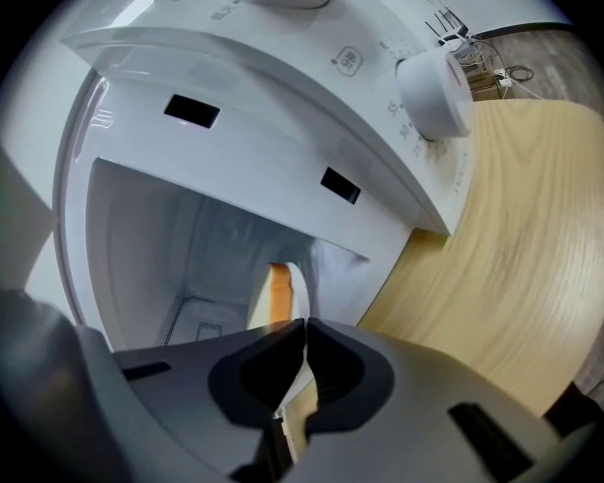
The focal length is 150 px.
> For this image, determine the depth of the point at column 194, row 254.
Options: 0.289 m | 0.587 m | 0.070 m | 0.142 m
0.289 m
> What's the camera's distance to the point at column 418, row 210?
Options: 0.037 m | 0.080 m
0.080 m
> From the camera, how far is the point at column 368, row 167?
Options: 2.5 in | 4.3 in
2.5 in
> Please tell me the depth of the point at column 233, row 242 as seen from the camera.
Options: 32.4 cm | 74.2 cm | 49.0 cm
32.4 cm
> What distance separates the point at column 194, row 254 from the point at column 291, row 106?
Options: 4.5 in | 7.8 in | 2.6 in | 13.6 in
13.6 in
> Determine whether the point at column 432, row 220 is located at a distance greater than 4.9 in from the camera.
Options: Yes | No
No
